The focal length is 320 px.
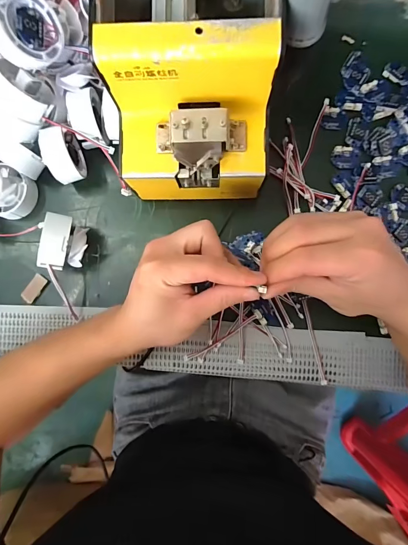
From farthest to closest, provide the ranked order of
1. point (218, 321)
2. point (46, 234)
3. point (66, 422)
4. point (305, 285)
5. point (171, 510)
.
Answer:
point (66, 422)
point (171, 510)
point (218, 321)
point (46, 234)
point (305, 285)

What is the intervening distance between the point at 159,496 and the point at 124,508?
46mm

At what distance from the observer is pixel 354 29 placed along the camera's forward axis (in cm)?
34.2

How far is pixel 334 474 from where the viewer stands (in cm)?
105.8

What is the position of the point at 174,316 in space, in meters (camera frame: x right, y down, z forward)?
(-0.022, 0.033, 0.241)

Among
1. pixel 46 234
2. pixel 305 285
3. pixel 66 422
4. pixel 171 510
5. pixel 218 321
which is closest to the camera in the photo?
pixel 305 285

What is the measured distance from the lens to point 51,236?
296 millimetres

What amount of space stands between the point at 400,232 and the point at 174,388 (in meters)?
0.361

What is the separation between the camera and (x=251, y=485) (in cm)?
44.1

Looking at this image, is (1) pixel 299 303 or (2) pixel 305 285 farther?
(1) pixel 299 303

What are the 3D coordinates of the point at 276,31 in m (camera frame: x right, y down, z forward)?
(0.045, -0.150, 0.200)

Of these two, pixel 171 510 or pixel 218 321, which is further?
pixel 171 510

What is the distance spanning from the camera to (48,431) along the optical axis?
1.088 m

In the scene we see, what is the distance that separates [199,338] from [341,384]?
0.503ft

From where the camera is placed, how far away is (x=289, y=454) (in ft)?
1.510

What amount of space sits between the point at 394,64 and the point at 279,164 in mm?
160

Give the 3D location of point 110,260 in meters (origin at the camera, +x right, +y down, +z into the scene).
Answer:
(-0.102, -0.013, 0.350)

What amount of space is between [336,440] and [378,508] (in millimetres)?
202

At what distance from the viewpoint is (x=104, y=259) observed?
1.145 feet

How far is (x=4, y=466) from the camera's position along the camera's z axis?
1087 millimetres

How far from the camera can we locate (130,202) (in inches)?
13.73

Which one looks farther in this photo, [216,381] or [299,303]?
[216,381]

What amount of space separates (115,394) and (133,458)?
0.387ft
